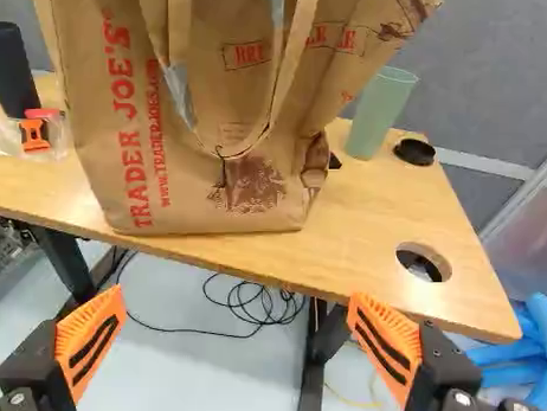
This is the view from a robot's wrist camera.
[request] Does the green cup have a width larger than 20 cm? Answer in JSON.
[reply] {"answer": false}
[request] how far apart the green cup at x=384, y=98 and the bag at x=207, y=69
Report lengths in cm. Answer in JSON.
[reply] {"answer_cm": 38.6}
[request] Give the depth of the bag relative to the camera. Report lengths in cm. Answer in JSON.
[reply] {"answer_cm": 31.2}
